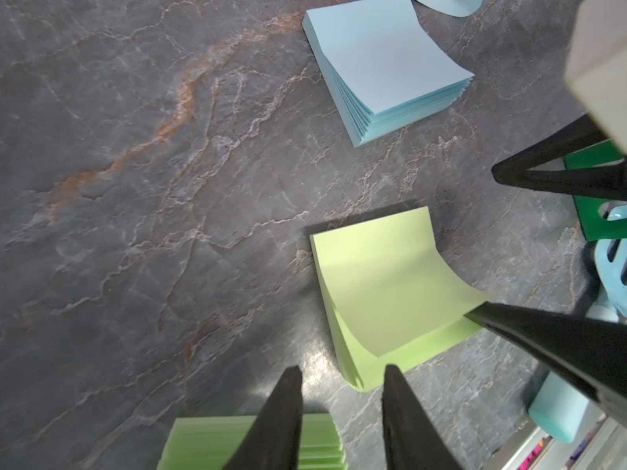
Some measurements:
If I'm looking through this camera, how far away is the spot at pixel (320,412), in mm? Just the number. 144
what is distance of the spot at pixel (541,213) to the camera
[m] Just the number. 0.20
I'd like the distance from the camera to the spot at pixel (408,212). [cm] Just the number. 16
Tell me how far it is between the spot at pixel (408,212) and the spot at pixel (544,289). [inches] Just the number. 5
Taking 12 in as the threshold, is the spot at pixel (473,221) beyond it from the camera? no
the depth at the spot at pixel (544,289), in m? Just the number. 0.19
